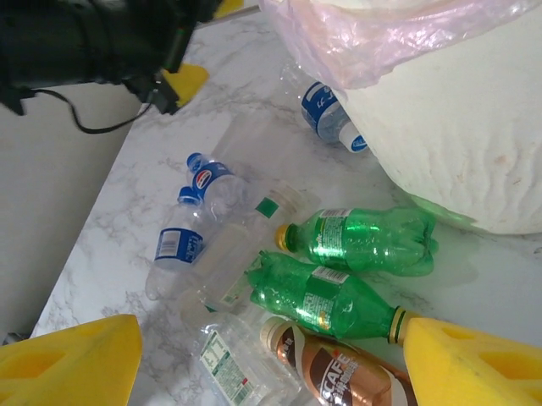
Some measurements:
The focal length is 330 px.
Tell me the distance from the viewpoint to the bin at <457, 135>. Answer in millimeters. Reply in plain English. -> The distance between the lens and the bin at <457, 135> is 164 mm.
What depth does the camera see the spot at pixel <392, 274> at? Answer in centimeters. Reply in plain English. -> From the lens, the spot at pixel <392, 274> is about 29.4 cm away.
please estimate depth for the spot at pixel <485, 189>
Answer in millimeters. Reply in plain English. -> From the viewpoint of this photo, the spot at pixel <485, 189> is 210 mm away.
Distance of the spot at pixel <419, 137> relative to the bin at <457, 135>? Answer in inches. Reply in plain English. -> The straight-line distance between the bin at <457, 135> and the spot at pixel <419, 137> is 0.8 in.
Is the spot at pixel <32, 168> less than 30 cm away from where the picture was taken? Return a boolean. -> false
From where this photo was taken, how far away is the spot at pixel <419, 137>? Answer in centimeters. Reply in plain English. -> The spot at pixel <419, 137> sits 18.1 cm from the camera.
